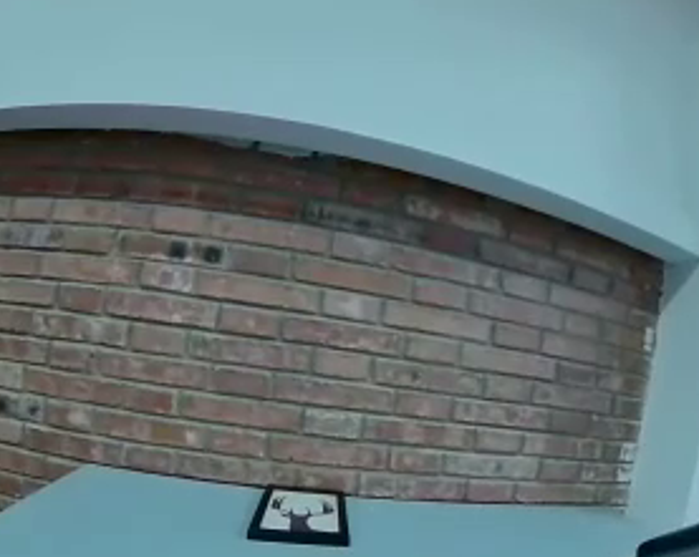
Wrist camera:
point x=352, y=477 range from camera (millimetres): 694
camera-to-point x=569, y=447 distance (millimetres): 717
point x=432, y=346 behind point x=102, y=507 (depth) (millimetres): 244
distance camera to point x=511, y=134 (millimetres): 697
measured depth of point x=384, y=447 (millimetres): 707
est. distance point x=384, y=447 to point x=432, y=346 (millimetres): 228
